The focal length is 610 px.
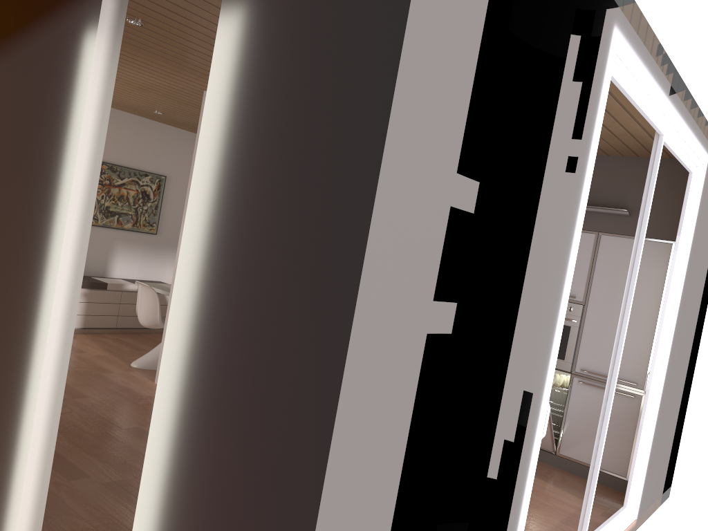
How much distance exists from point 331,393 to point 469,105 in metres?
0.86

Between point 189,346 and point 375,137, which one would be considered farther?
point 189,346

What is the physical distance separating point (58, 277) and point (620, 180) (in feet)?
14.5

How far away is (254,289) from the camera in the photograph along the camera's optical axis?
5.40 ft

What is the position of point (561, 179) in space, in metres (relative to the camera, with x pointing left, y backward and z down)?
(-0.77, -2.28, -0.32)

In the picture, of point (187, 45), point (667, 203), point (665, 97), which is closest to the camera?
point (665, 97)

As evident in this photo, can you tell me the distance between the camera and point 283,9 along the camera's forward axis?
167 centimetres

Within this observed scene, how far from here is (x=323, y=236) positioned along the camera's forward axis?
1.51 m

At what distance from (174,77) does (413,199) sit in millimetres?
4275

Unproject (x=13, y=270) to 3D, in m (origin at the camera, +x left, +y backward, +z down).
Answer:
(1.41, -2.55, 0.02)

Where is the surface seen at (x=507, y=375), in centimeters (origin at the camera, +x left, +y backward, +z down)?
(-54, -218, 39)

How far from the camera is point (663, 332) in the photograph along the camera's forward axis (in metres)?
4.33

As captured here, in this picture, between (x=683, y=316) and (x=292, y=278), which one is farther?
(x=683, y=316)

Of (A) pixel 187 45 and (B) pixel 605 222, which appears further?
(B) pixel 605 222

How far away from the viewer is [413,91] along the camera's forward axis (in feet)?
4.81

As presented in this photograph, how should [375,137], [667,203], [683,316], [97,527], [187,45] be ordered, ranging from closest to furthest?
1. [375,137]
2. [97,527]
3. [187,45]
4. [683,316]
5. [667,203]

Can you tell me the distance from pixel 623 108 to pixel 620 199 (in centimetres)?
150

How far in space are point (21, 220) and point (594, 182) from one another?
4.41m

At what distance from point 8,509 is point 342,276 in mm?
1871

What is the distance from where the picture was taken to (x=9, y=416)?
96.9 inches

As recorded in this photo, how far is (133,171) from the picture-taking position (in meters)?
7.87

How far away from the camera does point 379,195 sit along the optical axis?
1430 millimetres

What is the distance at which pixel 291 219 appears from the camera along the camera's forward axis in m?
1.58
